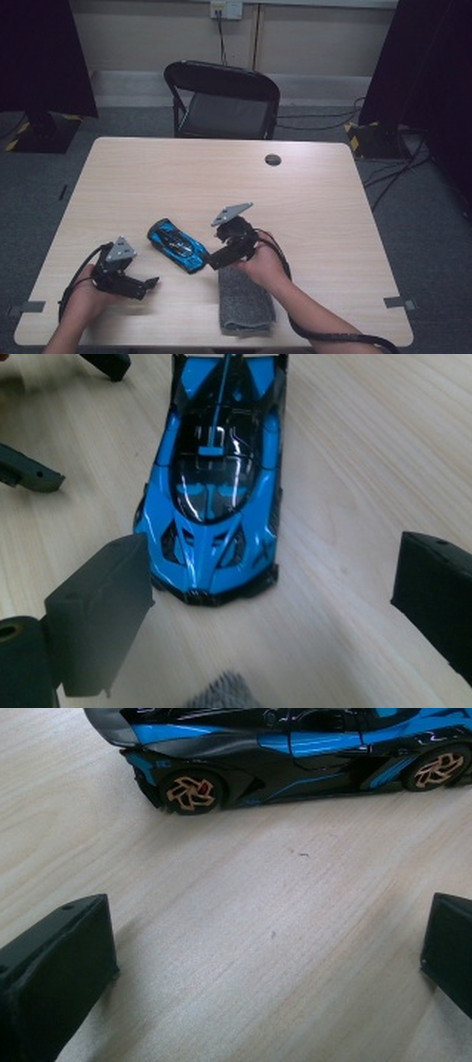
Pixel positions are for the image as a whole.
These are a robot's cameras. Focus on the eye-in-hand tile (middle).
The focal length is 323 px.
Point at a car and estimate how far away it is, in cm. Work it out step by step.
Position in the image: (216, 492)
Endpoints: (149, 472), (278, 479)
Apparent size = √((278 - 149)² + (479 - 472)²) = 129 px
True size ≈ 6.4 cm
Distance from the camera = focal length × true size / apparent size = 323 × 6.4 / 129 = 16.0 cm
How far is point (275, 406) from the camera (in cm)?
16.8
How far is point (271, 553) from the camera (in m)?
0.14
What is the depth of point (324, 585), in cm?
15.2
